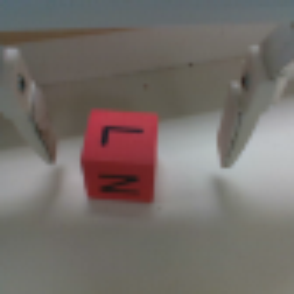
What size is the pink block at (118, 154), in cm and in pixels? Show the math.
Real size ≈ 4.2 cm
Edge pixels: (116, 196), (122, 112)
Apparent size = √((122 - 116)² + (196 - 112)²) = 84 px
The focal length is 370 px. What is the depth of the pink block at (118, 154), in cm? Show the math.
Distance = focal length × real size / apparent size = 370 × 4.2 / 84 = 18.5 cm
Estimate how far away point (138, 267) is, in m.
0.17
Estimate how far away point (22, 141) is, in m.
0.21
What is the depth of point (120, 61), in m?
0.25
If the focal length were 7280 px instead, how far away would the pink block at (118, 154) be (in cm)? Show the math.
Distance = focal length × real size / apparent size = 7280 × 4.2 / 84 = 364.0 cm
